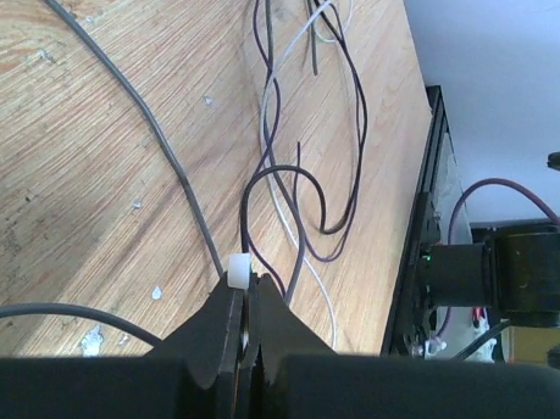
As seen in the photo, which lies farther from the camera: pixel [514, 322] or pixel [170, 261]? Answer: Farther: pixel [514, 322]
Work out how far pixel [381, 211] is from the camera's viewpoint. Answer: 0.430m or so.
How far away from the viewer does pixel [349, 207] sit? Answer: 0.363m, roughly.
